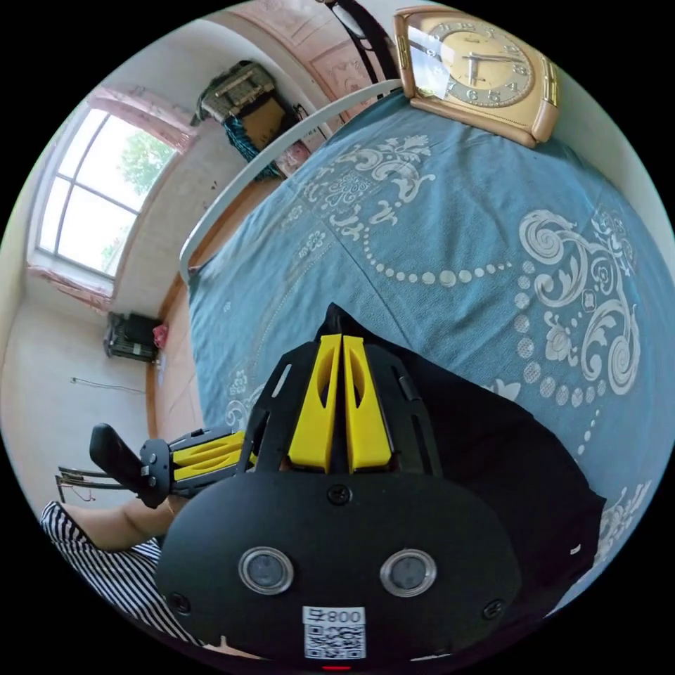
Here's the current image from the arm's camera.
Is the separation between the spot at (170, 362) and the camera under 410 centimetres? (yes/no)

yes

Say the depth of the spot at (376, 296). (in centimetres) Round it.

Looks like 26 centimetres.

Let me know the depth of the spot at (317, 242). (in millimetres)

328 millimetres.

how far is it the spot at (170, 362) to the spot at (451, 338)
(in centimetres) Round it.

346 centimetres

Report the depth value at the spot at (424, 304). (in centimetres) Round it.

Roughly 22 centimetres.

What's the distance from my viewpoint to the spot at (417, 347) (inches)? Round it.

Around 9 inches.

